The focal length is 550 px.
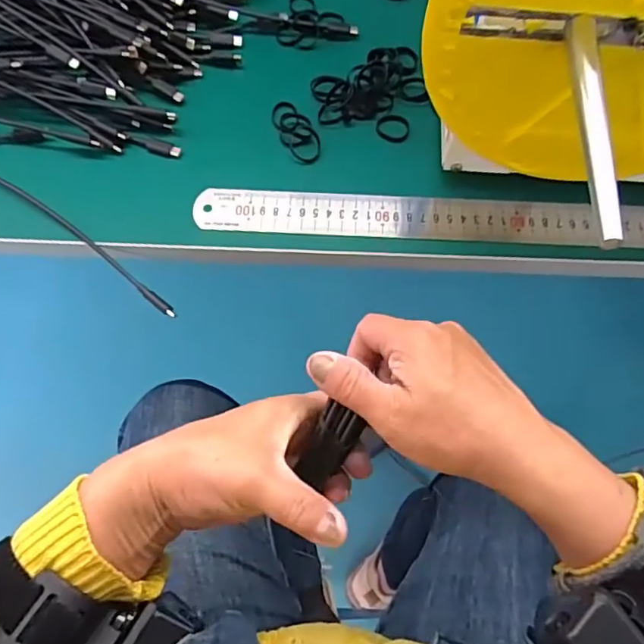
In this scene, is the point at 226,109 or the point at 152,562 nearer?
the point at 152,562

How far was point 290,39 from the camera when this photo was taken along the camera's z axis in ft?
1.636

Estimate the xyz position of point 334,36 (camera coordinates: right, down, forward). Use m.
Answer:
(0.011, -0.256, 0.496)

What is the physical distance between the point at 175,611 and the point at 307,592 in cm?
40.8

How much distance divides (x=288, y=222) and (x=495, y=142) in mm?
157

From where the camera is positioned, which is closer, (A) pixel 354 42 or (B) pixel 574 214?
(B) pixel 574 214

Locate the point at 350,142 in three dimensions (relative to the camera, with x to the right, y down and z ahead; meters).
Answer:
(0.023, -0.147, 0.452)

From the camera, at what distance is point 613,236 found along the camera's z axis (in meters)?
0.205

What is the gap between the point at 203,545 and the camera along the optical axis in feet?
1.483

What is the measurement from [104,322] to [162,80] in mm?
1095

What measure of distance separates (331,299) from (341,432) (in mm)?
1138

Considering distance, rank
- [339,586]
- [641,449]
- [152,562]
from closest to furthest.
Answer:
[152,562] < [339,586] < [641,449]

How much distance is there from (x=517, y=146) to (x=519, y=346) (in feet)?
4.102

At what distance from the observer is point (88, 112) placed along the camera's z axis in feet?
1.443

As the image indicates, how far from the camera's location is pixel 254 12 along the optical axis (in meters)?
0.504

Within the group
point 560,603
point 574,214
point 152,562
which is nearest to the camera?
point 560,603

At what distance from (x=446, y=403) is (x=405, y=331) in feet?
0.141

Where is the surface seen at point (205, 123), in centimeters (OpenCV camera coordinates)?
(-9.6, -16.4, 45.6)

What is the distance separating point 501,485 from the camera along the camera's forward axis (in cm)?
24.1

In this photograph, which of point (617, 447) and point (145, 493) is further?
point (617, 447)

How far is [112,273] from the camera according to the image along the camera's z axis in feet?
4.211

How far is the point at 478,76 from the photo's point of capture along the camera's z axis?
28.7 centimetres

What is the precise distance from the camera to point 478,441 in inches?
9.40
